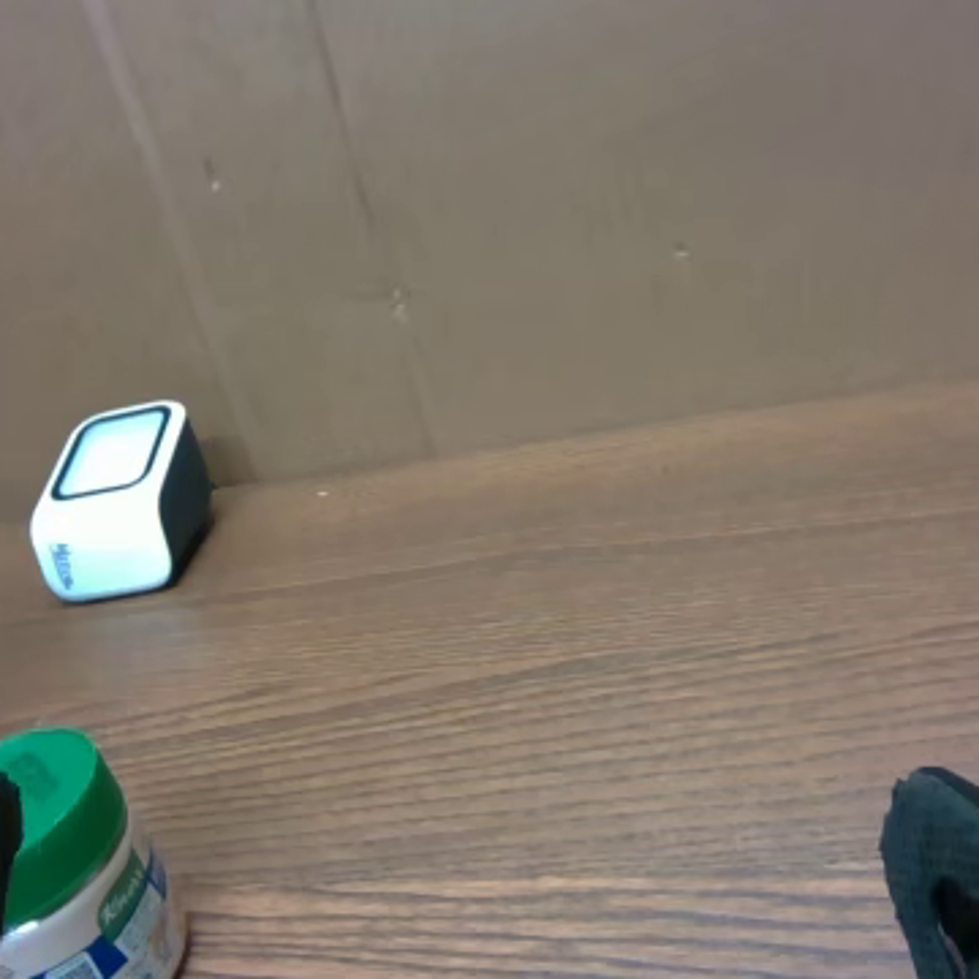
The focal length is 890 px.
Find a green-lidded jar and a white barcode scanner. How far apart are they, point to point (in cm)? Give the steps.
Green-lidded jar: pixel (91, 915), depth: about 26.4 cm
White barcode scanner: pixel (123, 512), depth: about 55.0 cm
Offset across the image: about 15.2 cm
Depth offset = 55.0 - 26.4 = 28.6 cm
Straight-line distance = sqrt(offset across the image^2 + depth offset^2) = sqrt(15.2^2 + 28.6^2) = 32.4 cm
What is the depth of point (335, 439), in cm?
67.2
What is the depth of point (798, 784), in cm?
31.6
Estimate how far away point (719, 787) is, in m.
0.324
